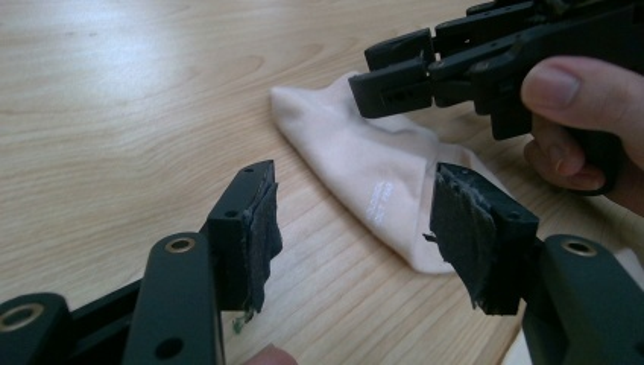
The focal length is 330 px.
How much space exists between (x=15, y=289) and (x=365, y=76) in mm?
158

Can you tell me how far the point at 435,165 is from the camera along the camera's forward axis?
0.594ft

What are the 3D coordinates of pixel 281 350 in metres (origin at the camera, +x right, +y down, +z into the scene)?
(-0.014, 0.058, 0.113)

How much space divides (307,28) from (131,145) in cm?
15.7

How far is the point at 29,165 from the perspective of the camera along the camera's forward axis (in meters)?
0.126

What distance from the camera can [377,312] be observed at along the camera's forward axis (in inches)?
5.15

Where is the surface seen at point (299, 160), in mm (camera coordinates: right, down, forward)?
(-11, -11, 165)

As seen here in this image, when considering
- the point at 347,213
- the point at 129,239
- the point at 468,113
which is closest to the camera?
the point at 129,239

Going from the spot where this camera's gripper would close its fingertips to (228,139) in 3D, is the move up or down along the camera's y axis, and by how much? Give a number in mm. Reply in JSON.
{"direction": "up", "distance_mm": 29}

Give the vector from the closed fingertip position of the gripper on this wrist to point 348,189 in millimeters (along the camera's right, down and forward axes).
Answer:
(3, -4, 41)

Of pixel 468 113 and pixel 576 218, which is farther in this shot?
pixel 468 113

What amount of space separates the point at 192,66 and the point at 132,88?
0.116 ft

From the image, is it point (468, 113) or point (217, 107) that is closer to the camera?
point (217, 107)

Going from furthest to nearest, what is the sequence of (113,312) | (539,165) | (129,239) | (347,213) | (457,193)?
1. (539,165)
2. (347,213)
3. (129,239)
4. (457,193)
5. (113,312)

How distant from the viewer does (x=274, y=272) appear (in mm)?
128

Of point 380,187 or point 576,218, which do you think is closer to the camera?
point 380,187

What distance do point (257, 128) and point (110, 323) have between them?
119 millimetres

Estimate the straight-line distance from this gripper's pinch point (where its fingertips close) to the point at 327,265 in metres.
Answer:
0.036

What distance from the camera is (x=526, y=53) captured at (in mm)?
134

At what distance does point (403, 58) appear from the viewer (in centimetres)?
18.9

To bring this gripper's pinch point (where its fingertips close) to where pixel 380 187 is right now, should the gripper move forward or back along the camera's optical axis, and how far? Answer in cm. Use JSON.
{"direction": "forward", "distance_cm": 4.4}

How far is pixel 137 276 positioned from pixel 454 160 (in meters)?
0.169

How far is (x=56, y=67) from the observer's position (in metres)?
0.157

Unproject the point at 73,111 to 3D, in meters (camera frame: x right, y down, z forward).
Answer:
(-0.110, -0.031, 0.145)

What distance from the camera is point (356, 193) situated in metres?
0.154

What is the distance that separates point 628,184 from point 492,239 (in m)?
0.157

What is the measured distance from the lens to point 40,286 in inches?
4.12
